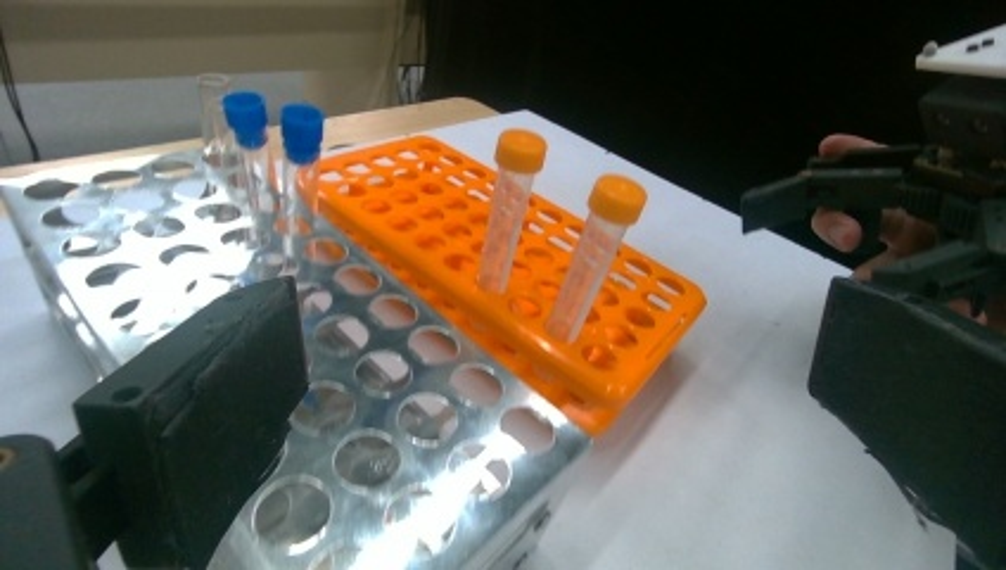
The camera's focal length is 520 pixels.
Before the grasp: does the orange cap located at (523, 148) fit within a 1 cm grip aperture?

No

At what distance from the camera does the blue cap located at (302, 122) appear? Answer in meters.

It's about 0.193 m away.

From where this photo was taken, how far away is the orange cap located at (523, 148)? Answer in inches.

Its depth is about 8.4 in.

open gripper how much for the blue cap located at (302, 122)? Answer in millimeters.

It's about 14 mm across.

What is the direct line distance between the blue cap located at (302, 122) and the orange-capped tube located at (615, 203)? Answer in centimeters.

I get 12.2 cm.

